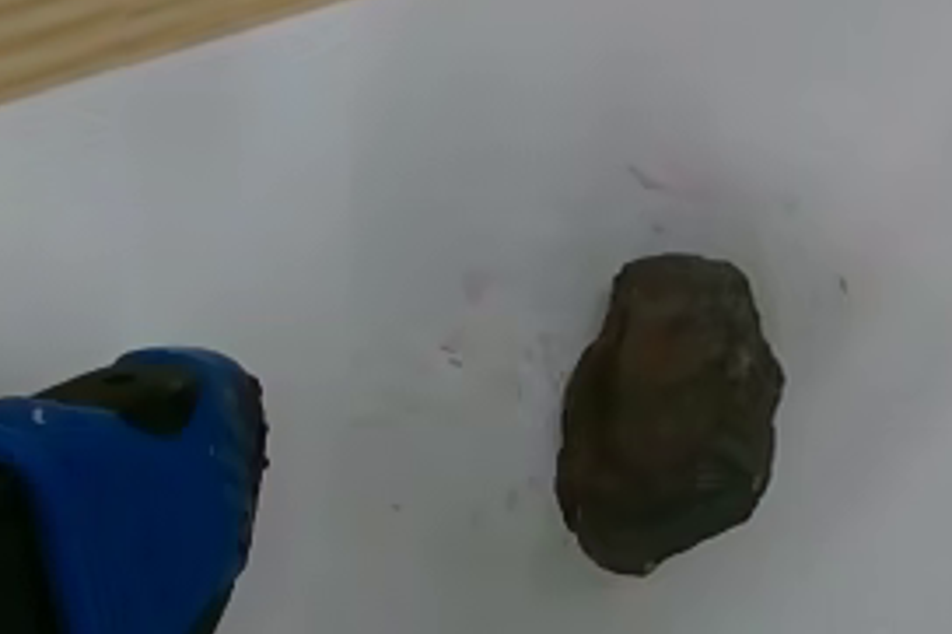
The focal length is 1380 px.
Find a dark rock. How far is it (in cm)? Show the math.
Position in the image: (680, 387)
Edge pixels: (649, 573), (692, 257)
Size in pixels = sqrt((692 - 649)^2 + (573 - 257)^2) = 319 px
True size ≈ 3.0 cm
Depth = focal length * true size / size in pixels = 1380 * 3.0 / 319 = 13.0 cm
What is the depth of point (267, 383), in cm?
13.7
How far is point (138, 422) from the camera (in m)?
0.103
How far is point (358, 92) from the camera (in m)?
0.128
